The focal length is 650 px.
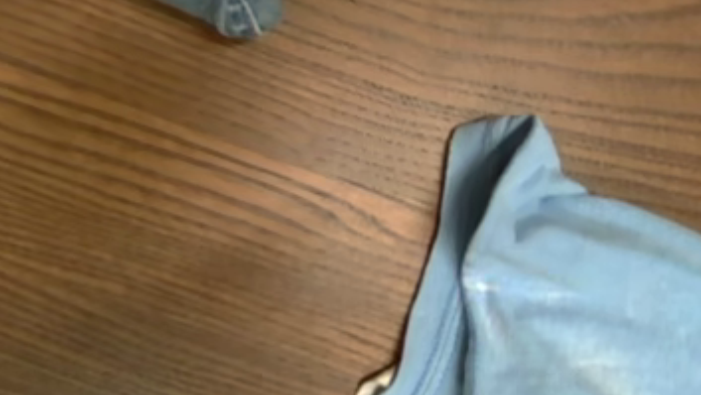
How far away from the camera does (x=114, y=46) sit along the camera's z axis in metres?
0.238

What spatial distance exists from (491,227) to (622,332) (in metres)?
0.079

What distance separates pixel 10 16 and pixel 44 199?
0.221 ft

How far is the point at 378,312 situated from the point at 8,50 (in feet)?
0.558

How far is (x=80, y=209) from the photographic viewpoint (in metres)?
0.237

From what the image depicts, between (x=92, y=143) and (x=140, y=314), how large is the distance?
67mm

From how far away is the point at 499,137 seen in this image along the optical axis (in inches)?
10.02

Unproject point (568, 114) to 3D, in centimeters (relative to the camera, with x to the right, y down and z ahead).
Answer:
(8.9, -3.4, 26.6)

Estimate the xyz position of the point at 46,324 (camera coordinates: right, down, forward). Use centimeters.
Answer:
(-11.5, 4.8, 23.7)

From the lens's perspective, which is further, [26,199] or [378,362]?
[378,362]

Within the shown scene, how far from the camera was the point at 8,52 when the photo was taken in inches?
9.14

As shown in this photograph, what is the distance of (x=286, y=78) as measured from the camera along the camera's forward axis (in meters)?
0.248

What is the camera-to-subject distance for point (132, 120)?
23.9 centimetres

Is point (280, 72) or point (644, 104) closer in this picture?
point (280, 72)

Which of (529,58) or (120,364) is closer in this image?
(120,364)

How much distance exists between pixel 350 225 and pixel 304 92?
0.178 ft

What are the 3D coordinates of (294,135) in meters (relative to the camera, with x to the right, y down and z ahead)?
(-0.022, -0.023, 0.249)

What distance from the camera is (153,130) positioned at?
241mm

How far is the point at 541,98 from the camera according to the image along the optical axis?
26.4 cm

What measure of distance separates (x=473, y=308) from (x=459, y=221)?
0.035 m

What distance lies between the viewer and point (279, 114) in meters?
0.248
